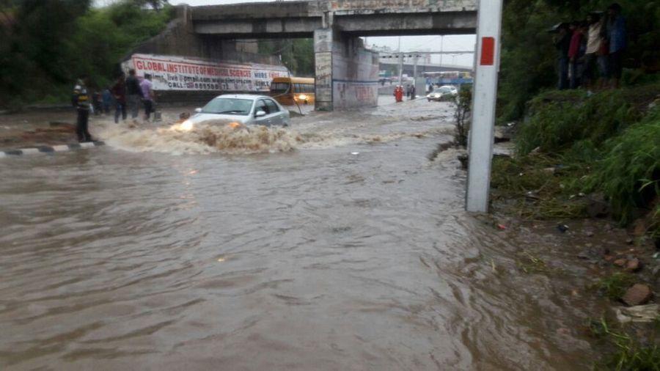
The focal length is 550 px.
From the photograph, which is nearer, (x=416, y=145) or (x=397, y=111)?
(x=416, y=145)

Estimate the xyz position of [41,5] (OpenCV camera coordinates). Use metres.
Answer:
(-11.12, -6.94, 21.06)

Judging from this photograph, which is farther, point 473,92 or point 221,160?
point 221,160

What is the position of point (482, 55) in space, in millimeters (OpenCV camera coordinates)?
(1805, -1537, 6453)

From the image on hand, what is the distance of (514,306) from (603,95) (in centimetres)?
611

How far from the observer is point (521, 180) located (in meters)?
8.04

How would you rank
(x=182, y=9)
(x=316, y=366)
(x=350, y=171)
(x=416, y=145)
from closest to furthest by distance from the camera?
(x=316, y=366), (x=350, y=171), (x=416, y=145), (x=182, y=9)

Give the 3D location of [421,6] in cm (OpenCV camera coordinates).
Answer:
(521, -1023, 3119)

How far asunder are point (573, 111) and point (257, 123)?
285 inches

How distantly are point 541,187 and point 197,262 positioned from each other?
16.2 feet

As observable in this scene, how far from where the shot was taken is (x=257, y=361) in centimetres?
323

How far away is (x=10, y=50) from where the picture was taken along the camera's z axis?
2044cm

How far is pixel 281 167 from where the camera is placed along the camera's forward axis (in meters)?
10.7

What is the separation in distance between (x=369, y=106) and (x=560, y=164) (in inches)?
1444

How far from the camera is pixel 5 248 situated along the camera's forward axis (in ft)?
17.0

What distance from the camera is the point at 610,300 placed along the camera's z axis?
4.20 m

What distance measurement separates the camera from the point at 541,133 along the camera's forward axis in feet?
31.7

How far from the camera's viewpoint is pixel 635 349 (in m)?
3.26

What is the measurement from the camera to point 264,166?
35.2 ft

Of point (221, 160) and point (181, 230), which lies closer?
point (181, 230)

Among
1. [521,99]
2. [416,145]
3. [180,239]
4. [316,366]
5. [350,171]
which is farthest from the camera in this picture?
[521,99]

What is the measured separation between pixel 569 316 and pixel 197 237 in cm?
358

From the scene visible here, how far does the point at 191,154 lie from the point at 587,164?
8067 mm
